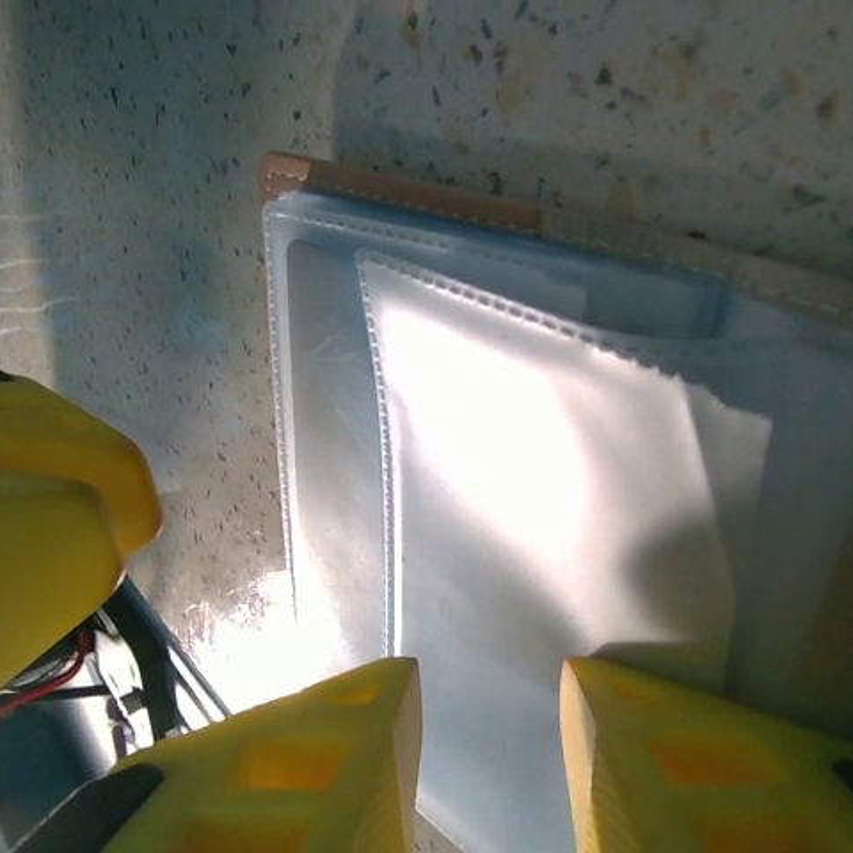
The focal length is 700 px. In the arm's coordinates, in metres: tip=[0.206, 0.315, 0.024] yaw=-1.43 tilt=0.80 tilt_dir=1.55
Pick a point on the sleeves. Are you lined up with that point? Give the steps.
Sleeves: at (534, 480)
Going straight down, the gripper lands at: (537, 661)
Error right in the image ≈ 0.000 m
Error up in the image ≈ 0.028 m
Image right, in the arm's axes = (cos(yaw), sin(yaw)) = (cos(-1.43), sin(-1.43)) = (0.140, -0.990)
Image up, in the arm's axes = (-sin(yaw), cos(yaw)) = (0.990, 0.140)
Move = error right × image right + error up × image up = 0.000 × (0.140, -0.990) + 0.028 × (0.990, 0.140) = (0.028, 0.004) m
Target = tip + move = (0.206, 0.315) + (0.028, 0.004) = (0.234, 0.319) m
Length of the move = √(0.028² + 0.004²) = 0.028 m
Lined up (within 0.02 m)? 0.028 ≥ 0.02, so no
